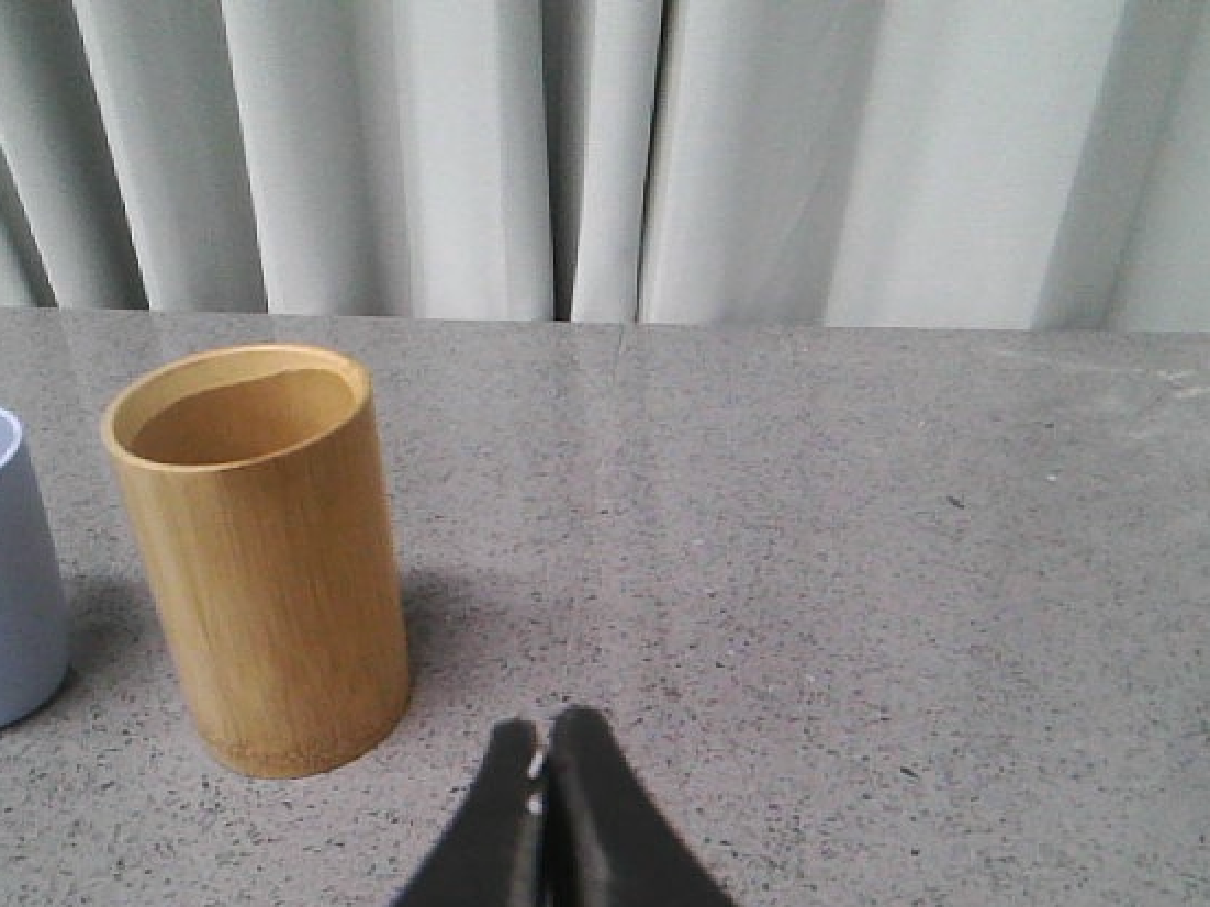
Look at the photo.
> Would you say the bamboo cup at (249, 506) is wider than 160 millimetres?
No
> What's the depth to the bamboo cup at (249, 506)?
31.1 centimetres
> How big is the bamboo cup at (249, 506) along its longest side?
14.7 centimetres
